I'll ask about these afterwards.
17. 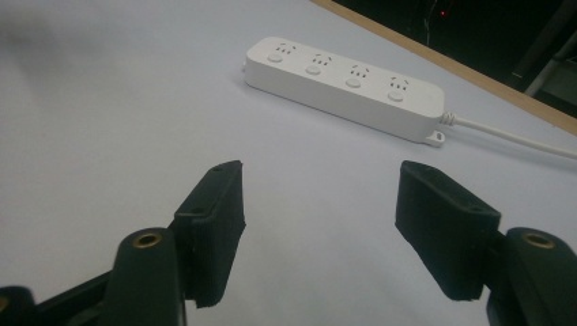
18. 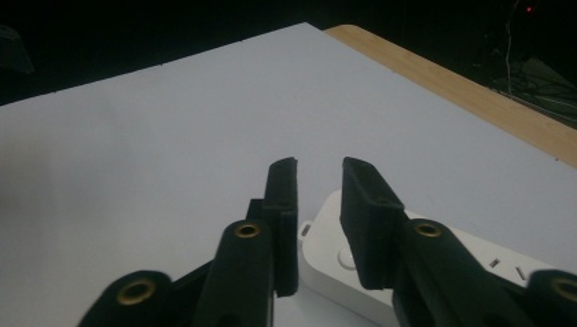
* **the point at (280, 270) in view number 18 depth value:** 3.0 inches.
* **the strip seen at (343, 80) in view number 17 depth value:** 11.4 inches.
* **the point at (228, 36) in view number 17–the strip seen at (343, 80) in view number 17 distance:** 7.7 inches.
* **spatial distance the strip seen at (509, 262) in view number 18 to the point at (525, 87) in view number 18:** 77.4 inches.
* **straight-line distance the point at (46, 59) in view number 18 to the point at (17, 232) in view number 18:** 10.9 inches.
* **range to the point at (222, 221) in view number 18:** 9.2 inches.
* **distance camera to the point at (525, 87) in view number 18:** 65.3 inches.
